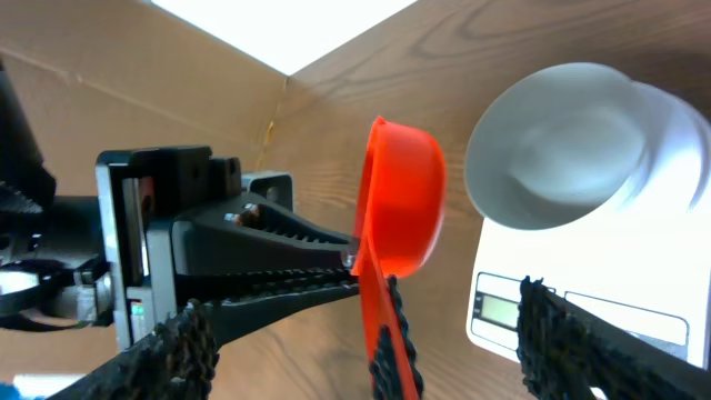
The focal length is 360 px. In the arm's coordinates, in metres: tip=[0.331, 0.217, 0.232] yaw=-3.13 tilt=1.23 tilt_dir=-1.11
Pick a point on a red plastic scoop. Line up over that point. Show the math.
Red plastic scoop: pixel (403, 181)
Where the gripper would land: (653, 391)
Error right in the picture ≈ 0.009 m, ignoring height (the point only appears left of the landing spot because of the viewpoint)
Error up in the picture ≈ 0.051 m
Picture right, in the arm's axes = (cos(yaw), sin(yaw)) = (cos(-3.13), sin(-3.13)) = (-1.000, -0.012)
Picture up, in the arm's axes = (-sin(yaw), cos(yaw)) = (0.012, -1.000)
Move = error right × picture right + error up × picture up = 0.009 × (-1.000, -0.012) + 0.051 × (0.012, -1.000) = (-0.008, -0.051) m
Goal = tip + move = (0.331, 0.217) + (-0.008, -0.051) = (0.323, 0.166) m
Distance to move = √((-0.008)² + (-0.051)²) = 0.052 m
Lined up to begin with (within 0.02 m)? 0.052 ≥ 0.02, so no
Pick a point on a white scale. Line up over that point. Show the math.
White scale: pixel (623, 261)
Where the gripper would land: (653, 391)
Error right in the picture ≈ 0.020 m, ignoring height (the point only appears left of the landing spot because of the viewpoint)
Error up in the picture ≈ 0.072 m
Picture right, in the arm's axes = (cos(yaw), sin(yaw)) = (cos(-3.13), sin(-3.13)) = (-1.000, -0.012)
Picture up, in the arm's axes = (-sin(yaw), cos(yaw)) = (0.012, -1.000)
Move = error right × picture right + error up × picture up = 0.020 × (-1.000, -0.012) + 0.072 × (0.012, -1.000) = (-0.019, -0.072) m
Goal = tip + move = (0.331, 0.217) + (-0.019, -0.072) = (0.312, 0.145) m
Distance to move = √((-0.019)² + (-0.072)²) = 0.074 m
Lined up to begin with (within 0.02 m)? 0.074 ≥ 0.02, so no
